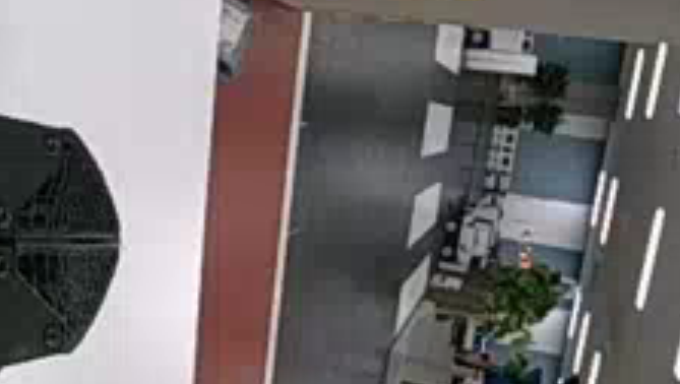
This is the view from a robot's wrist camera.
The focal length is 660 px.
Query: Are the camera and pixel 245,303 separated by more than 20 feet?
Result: no
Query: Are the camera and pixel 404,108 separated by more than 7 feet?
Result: yes
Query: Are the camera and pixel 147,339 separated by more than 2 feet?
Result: no
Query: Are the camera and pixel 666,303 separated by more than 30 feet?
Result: no
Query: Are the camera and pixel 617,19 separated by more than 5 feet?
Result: yes
